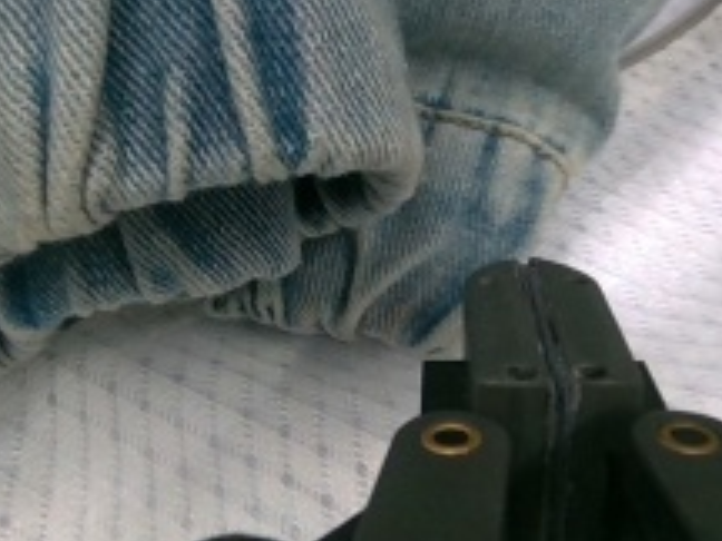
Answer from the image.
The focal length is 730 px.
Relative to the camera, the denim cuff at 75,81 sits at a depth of nine centimetres.
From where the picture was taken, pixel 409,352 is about thirteen centimetres away.
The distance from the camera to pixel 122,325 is fourteen centimetres.
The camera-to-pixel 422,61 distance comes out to fourteen centimetres.
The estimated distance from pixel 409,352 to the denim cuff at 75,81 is seven centimetres.
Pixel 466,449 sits seven centimetres from the camera.
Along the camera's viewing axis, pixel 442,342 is twelve centimetres out.
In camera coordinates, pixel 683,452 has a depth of six centimetres.
